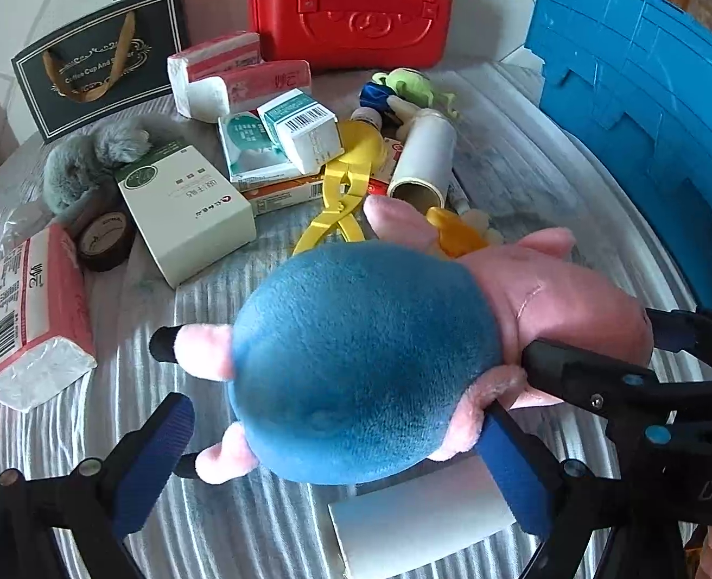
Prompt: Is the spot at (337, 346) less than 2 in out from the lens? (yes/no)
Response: No.

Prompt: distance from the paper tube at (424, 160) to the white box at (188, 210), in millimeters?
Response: Approx. 178 mm.

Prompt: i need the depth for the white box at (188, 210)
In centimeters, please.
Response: Approx. 20.6 cm.

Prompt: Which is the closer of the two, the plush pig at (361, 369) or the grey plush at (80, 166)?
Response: The plush pig.

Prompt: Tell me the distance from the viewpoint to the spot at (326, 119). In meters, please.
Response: Approx. 0.211 m.

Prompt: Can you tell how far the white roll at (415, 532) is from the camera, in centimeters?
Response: Approx. 12.0 cm.

